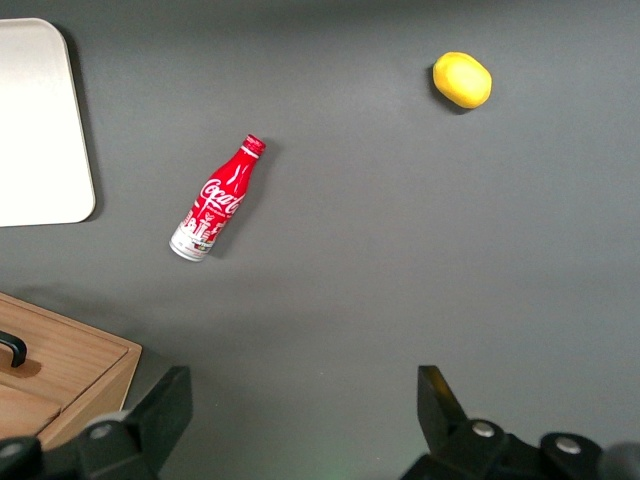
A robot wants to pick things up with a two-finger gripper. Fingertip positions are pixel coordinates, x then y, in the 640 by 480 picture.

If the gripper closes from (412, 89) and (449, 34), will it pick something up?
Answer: No

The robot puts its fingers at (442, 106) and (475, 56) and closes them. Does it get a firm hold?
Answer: Yes

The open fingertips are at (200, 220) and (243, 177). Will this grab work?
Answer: No

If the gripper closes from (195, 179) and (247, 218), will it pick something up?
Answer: Yes

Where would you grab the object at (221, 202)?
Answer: [[199, 183], [243, 213]]

